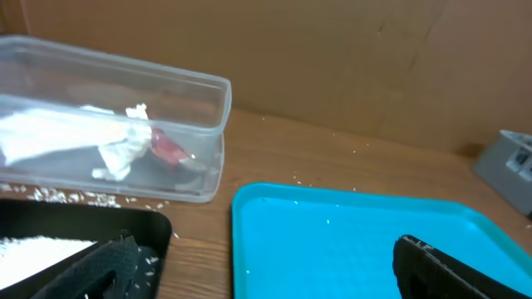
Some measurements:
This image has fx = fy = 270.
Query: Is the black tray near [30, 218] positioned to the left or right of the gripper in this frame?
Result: Left
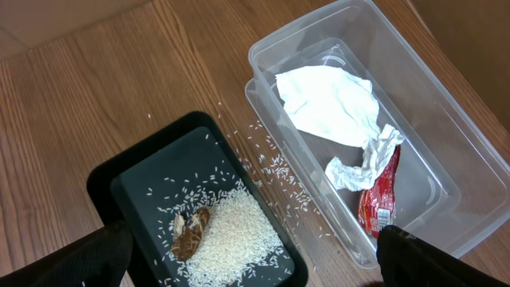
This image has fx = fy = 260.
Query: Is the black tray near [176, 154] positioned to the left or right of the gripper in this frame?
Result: Left
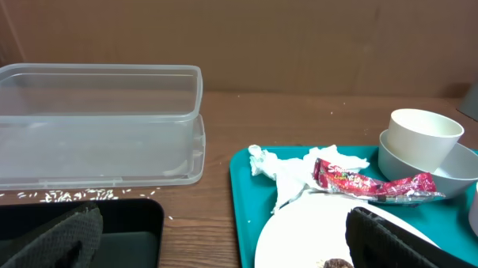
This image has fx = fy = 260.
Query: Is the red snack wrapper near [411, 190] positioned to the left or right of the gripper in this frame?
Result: Right
